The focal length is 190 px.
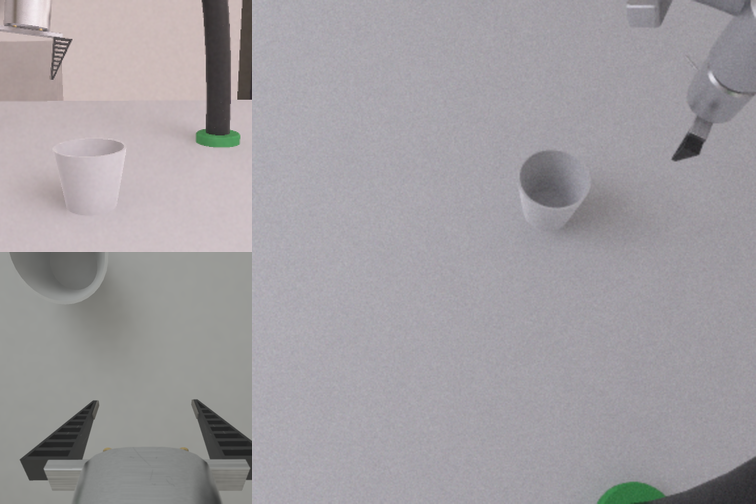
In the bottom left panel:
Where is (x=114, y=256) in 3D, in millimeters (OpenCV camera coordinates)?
(-15, -157, 252)

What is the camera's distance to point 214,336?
0.296 m

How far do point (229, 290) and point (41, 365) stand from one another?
29.9 cm

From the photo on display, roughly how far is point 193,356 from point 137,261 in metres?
0.159

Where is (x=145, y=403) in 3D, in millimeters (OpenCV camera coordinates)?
(33, 44, 334)

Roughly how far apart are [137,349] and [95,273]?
4.57 inches

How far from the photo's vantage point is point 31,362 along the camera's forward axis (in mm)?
299

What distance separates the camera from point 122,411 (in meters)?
0.338

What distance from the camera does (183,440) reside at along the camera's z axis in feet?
1.211

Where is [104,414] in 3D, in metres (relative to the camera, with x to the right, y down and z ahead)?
(-0.036, 0.063, 0.338)

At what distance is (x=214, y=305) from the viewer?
279mm

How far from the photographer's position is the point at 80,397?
0.324 meters

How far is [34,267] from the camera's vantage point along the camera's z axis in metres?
0.217

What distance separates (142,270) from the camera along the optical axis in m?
0.259

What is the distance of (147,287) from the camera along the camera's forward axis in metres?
0.267

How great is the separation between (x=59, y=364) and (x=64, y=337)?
4.2 centimetres

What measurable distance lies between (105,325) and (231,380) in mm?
233
